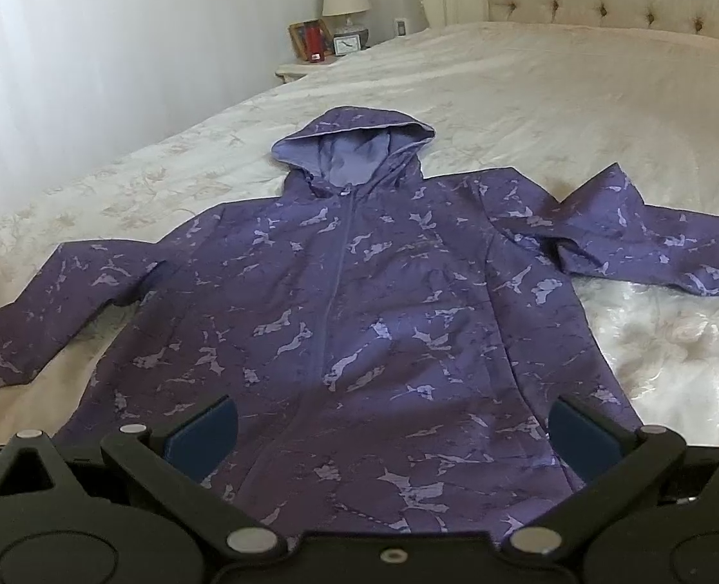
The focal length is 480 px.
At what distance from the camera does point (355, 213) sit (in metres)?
0.56

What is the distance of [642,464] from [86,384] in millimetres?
463

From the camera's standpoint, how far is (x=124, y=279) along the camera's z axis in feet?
1.56

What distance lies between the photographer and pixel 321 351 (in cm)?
37.9

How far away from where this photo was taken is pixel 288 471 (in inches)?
11.43

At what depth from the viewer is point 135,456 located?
0.08 meters

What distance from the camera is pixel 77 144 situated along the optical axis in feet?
4.39

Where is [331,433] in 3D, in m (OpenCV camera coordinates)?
(-0.020, 0.094, 0.310)

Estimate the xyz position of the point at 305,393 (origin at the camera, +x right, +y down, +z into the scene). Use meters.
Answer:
(-0.040, 0.074, 0.345)

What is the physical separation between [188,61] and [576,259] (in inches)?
63.40

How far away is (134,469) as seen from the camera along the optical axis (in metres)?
0.07

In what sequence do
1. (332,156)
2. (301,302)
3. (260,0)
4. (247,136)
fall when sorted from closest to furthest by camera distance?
(301,302)
(332,156)
(247,136)
(260,0)

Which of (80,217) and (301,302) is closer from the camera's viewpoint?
(301,302)

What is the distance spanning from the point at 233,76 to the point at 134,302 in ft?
4.83

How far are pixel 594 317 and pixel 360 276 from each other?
0.712 ft

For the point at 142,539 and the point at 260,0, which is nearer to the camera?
the point at 142,539

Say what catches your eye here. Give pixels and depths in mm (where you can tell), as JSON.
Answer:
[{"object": "bed", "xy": [680, 92], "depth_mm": 718}, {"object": "nightstand", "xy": [300, 69]}]

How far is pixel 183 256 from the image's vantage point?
0.53 metres
